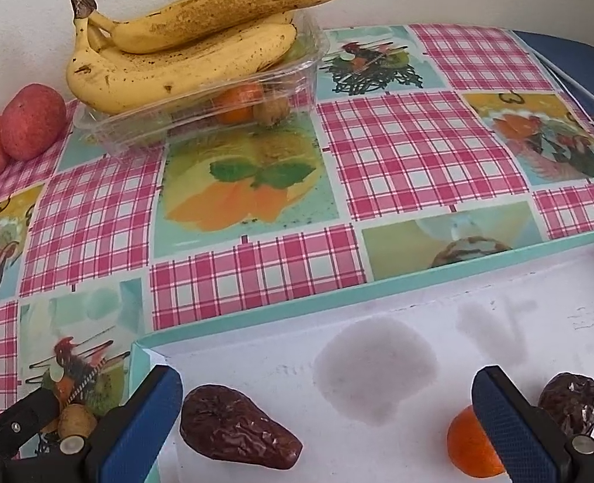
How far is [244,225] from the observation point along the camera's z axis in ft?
0.689

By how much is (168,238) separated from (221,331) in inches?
3.05

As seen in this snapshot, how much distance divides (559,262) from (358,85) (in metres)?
0.209

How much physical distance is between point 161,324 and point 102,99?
15.5 cm

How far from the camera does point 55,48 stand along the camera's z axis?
288mm

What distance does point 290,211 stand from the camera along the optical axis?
21.2 cm

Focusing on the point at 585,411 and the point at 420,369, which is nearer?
the point at 585,411

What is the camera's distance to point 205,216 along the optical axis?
21.8 cm

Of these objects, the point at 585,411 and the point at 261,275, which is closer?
the point at 585,411

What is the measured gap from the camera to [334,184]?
8.57 inches

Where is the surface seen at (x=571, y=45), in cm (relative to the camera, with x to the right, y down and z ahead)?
(35.8, -27.6, 32.3)

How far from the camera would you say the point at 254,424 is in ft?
0.451

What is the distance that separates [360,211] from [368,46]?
20.7 cm

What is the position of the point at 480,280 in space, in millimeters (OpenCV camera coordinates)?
(97, 20, 171)

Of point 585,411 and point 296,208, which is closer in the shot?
point 585,411

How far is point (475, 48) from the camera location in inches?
11.93

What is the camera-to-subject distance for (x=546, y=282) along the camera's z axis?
17.2 centimetres
